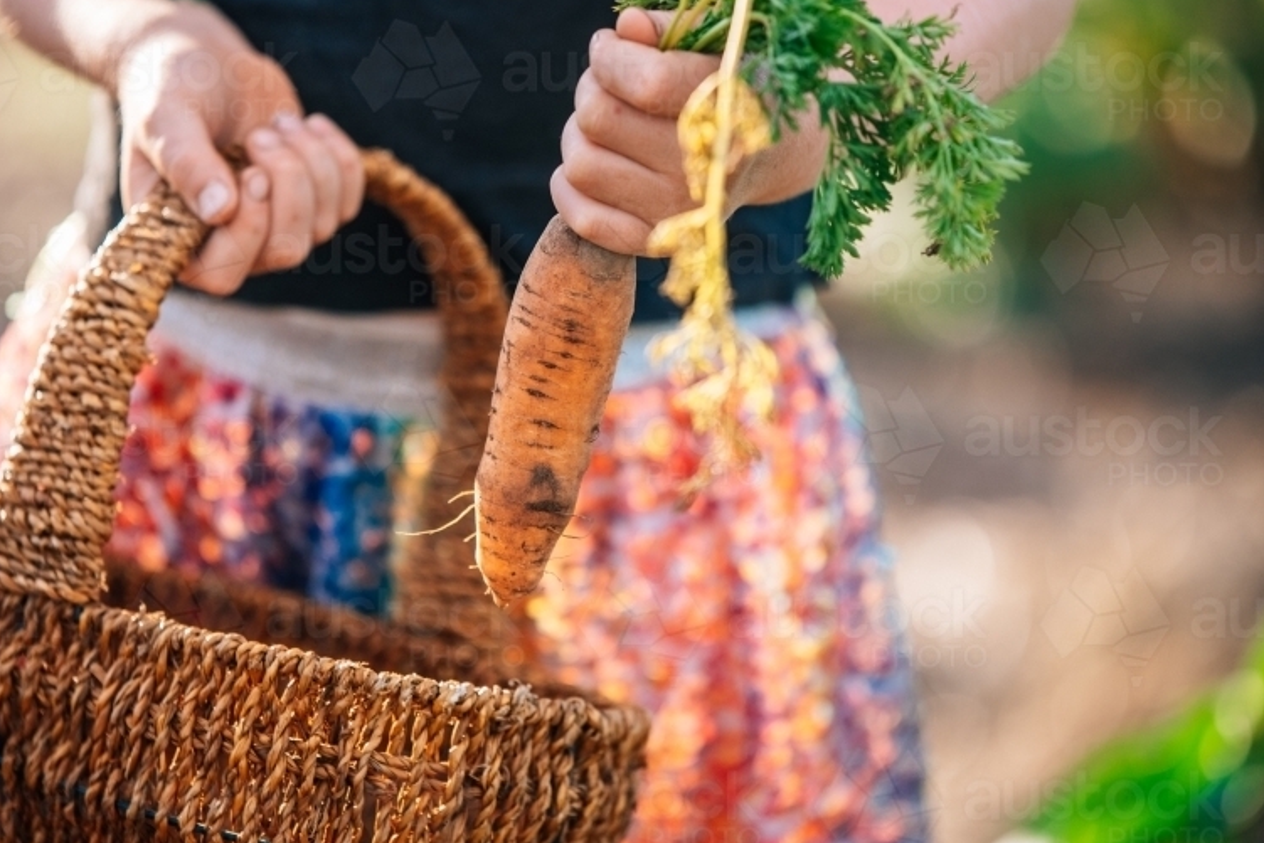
Tell me the distance between the carrot near x=549, y=404 and the basket rim near x=349, y=672.
A) 12.2 cm
B) 6.0 cm
A)
Compute the depth of the carrot near x=549, y=404 in camera coordinates.
A) 76.5 cm
B) 38.9 cm
A)
What's the distance to the basket rim from the camera position?
A) 75.8 cm
B) 47.7 cm
A)
